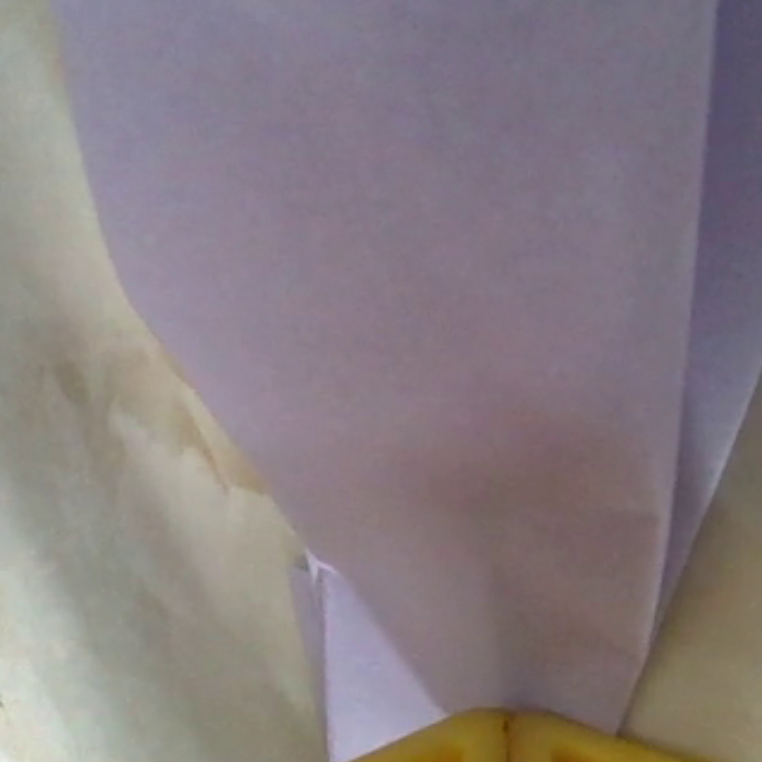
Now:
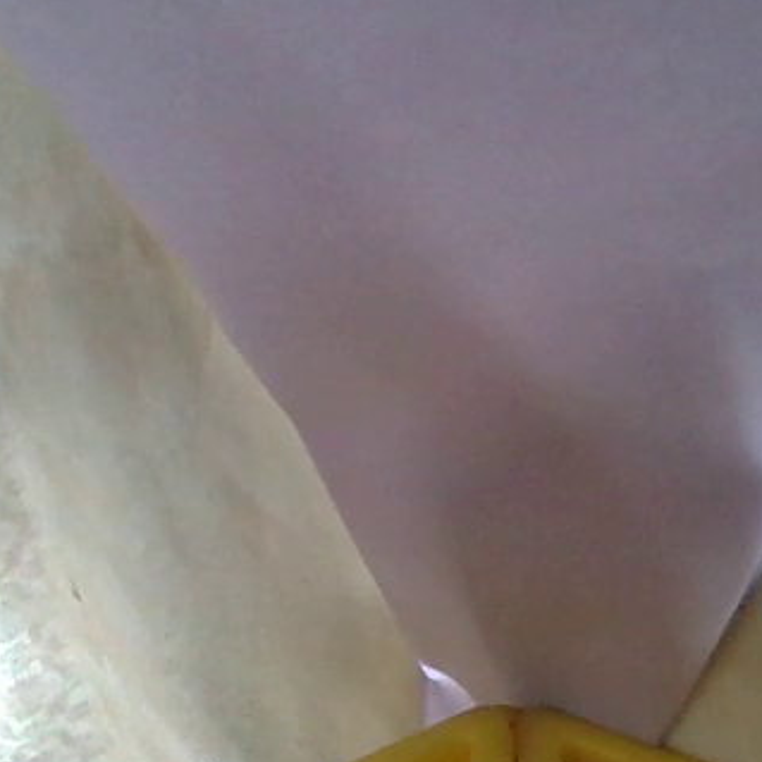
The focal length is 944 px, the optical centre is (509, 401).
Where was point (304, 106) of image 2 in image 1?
[199, 276]
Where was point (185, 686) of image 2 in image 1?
out of view
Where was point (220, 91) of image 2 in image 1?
[130, 259]
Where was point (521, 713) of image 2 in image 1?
on the gripper
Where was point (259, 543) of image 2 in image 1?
[172, 645]
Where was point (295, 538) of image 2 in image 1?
[203, 640]
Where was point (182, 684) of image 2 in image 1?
out of view
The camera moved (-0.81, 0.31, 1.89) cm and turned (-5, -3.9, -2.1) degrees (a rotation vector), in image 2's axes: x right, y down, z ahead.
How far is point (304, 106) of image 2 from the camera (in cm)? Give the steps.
Same point in image 1: (199, 276)
Lens distortion: small
Corrected for the turn = (199, 276) rotated by (5, 3.9, 2.1) degrees = (271, 184)
Parallax in y = 184 − 106 = 78 px
Pixels from centre = 184 − 401 = -217 px
Depth = (focal length × move down − pixels from centre × move ahead) / parallax = (944 × 0.31 − (-217) × 1.89) / 78 = (292.64 − (-410.13)) / 78 = 702.77 / 78 = 9.0 cm
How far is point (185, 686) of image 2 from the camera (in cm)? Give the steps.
Same point in image 1: out of view, so can't triangulate
Depth ≈ 16.9 cm
